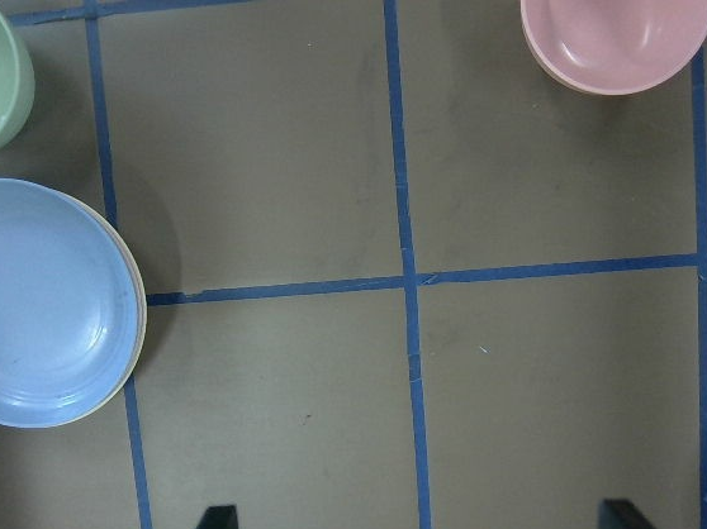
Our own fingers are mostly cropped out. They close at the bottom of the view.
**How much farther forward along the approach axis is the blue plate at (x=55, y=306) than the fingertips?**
34.6 cm

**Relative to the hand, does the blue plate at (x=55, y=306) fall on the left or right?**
left

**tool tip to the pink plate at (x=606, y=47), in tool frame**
17.0 cm to the right, 22.3 cm up, 32.5 cm forward

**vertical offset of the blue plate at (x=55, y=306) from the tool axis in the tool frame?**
1.7 cm up

